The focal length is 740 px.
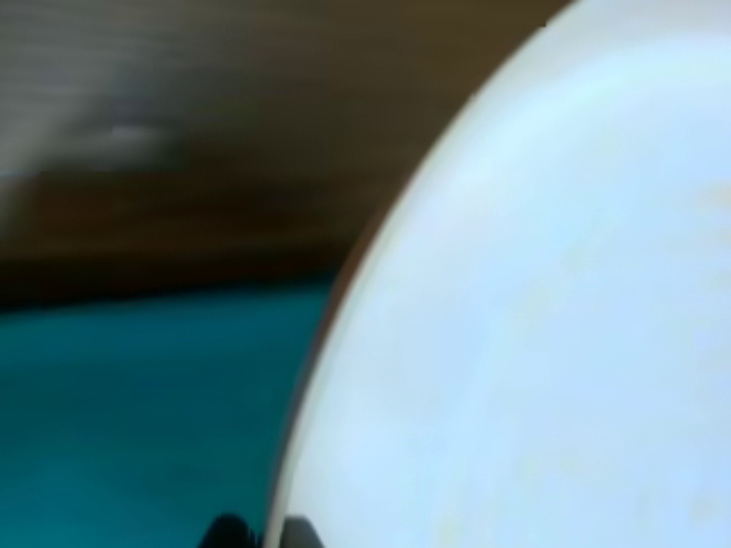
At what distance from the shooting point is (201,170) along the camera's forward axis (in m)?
0.24

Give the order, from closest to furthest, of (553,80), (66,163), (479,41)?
(553,80), (66,163), (479,41)

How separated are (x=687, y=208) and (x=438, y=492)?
5.1 cm

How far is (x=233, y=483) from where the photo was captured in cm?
25.2

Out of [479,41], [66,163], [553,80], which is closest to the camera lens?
[553,80]

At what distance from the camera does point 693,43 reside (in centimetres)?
10.0

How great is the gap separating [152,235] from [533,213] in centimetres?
16.1

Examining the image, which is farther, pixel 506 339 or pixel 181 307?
pixel 181 307

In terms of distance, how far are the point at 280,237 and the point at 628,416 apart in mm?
167

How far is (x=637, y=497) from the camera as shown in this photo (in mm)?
111

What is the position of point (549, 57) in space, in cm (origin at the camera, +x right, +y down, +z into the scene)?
(2.2, -2.6, 9.4)

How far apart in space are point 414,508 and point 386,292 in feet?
0.10

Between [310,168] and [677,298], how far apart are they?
0.17m

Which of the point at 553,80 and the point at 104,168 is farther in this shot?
the point at 104,168

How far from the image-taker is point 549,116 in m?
0.10

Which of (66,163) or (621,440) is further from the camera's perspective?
(66,163)

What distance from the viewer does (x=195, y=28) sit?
0.23 metres

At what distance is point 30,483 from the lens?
0.21m

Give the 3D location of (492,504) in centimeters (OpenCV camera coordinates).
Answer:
(1.7, 3.2, 10.3)

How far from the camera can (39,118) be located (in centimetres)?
20.8

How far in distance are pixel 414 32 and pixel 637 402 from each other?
205mm

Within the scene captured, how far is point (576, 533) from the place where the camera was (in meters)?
0.11

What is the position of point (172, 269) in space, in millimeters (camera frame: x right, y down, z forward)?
(-64, -1, 236)
